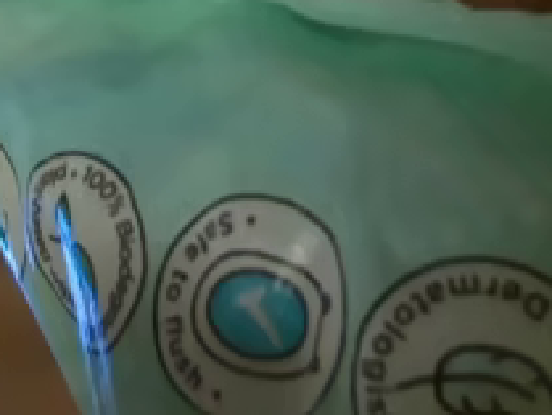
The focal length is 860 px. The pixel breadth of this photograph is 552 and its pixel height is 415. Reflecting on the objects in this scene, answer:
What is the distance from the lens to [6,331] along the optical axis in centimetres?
34.1

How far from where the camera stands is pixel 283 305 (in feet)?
0.226

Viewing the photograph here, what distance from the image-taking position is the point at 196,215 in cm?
7.2

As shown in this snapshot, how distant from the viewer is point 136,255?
7.3cm

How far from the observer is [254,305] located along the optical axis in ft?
0.227

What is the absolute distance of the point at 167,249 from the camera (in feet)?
0.237

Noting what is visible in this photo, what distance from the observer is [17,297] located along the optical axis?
0.342m
